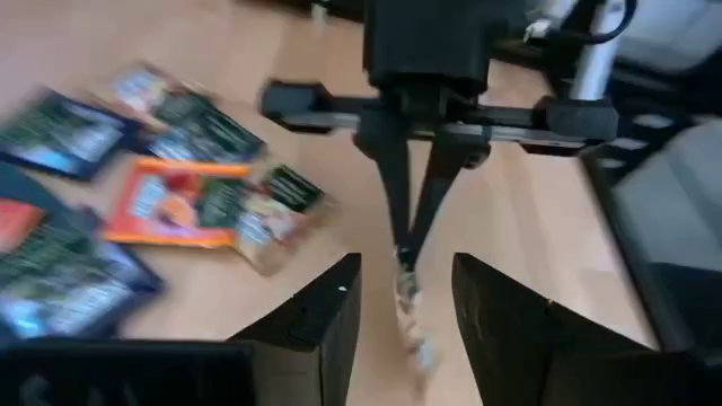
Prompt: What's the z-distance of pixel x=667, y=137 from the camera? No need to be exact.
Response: 21 in

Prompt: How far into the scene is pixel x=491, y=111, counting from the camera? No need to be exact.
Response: 8 in

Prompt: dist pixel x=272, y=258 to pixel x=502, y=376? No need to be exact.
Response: 7 in

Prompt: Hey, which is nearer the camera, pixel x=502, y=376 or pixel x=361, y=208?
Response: pixel x=502, y=376

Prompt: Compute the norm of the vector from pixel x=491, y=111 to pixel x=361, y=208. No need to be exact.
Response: 5 in

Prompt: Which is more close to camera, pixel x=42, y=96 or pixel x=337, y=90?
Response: pixel x=42, y=96

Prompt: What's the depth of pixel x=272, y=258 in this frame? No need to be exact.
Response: 9 in

